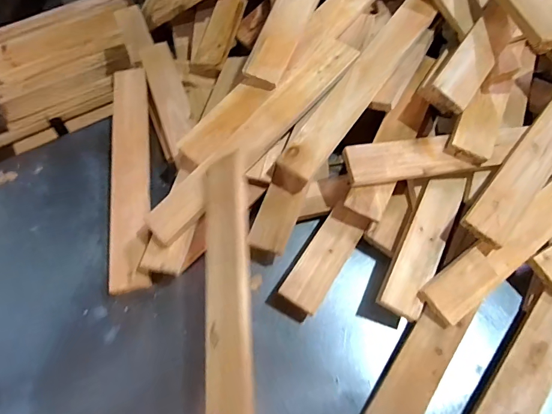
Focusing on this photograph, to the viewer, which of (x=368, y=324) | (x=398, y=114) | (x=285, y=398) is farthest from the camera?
(x=398, y=114)

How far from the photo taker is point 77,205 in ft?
2.436

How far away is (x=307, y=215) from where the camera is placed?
2.245ft

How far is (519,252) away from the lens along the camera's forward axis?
0.619 metres

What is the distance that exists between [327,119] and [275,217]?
0.201 m

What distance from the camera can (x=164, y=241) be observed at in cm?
61.8

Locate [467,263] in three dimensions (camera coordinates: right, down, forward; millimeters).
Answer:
(312, 91, 603)

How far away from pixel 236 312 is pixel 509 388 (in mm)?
438

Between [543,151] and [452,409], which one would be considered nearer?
[452,409]

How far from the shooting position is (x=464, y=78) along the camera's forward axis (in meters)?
0.647

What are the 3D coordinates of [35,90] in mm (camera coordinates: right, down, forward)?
(-720, -347, 1109)

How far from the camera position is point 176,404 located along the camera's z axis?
57.7 cm

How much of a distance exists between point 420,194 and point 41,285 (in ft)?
2.290

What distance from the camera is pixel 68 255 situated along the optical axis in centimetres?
69.2

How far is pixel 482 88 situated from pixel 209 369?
0.685 m

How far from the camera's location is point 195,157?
0.677 metres

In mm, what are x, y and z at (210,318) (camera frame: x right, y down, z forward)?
(-92, 158, 526)

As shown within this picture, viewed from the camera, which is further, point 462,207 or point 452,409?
point 462,207

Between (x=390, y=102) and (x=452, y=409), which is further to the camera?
(x=390, y=102)

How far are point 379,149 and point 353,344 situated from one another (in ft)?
1.131

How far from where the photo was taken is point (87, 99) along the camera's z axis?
1.133 m

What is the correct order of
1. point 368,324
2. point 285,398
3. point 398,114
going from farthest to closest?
1. point 398,114
2. point 368,324
3. point 285,398

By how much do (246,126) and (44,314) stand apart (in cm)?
47.8
